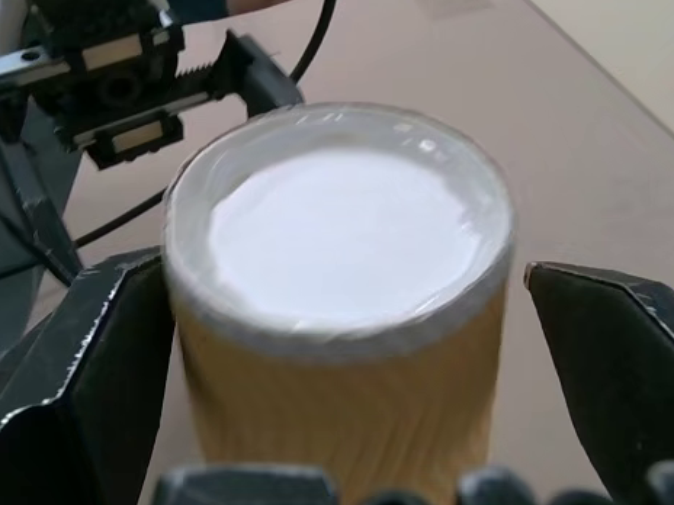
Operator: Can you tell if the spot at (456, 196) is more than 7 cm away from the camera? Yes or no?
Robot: yes
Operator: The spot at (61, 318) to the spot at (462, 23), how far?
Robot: about 52.0 cm
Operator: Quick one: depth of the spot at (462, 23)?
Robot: about 51.8 cm
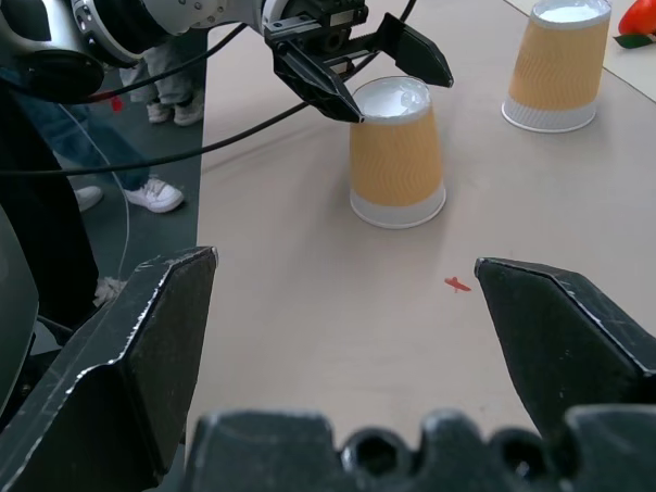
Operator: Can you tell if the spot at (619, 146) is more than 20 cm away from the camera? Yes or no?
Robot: yes
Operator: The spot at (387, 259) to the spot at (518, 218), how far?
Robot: about 10.0 cm
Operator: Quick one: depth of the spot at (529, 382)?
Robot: about 8.3 cm
